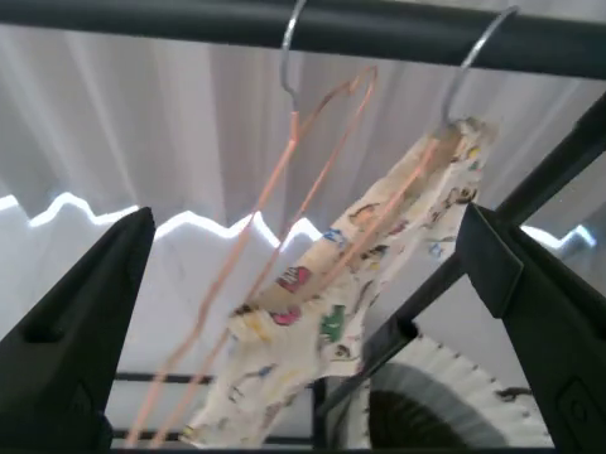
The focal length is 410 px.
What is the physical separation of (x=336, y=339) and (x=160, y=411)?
949 millimetres

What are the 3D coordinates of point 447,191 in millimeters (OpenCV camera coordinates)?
(107, -27, 313)

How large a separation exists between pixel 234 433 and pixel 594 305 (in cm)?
25.0

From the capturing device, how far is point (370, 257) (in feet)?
0.956

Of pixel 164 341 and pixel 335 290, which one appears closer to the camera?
pixel 335 290

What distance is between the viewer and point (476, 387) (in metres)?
0.812

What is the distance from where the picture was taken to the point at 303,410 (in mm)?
1123

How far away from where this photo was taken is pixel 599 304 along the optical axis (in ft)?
0.441

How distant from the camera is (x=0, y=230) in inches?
48.98

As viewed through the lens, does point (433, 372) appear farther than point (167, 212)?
No

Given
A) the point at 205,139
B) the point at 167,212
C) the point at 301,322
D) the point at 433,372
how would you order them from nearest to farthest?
the point at 301,322
the point at 433,372
the point at 205,139
the point at 167,212

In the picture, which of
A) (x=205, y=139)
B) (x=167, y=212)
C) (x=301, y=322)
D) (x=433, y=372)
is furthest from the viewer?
(x=167, y=212)

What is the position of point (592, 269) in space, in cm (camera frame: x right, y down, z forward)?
(91.8, 13.4, 134.8)

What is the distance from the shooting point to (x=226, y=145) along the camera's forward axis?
1.105 m

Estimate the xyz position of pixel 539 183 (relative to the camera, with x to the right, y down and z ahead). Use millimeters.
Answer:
(174, -32, 312)

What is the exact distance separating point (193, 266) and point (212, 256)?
7.0 cm

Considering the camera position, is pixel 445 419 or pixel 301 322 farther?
pixel 445 419

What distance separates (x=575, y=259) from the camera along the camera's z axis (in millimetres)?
1458

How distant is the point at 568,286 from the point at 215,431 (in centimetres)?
24.1

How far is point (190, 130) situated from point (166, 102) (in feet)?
0.340

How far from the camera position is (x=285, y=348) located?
0.917 feet

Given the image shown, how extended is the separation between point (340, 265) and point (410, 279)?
3.797ft

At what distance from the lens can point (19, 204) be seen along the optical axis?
128.5 cm
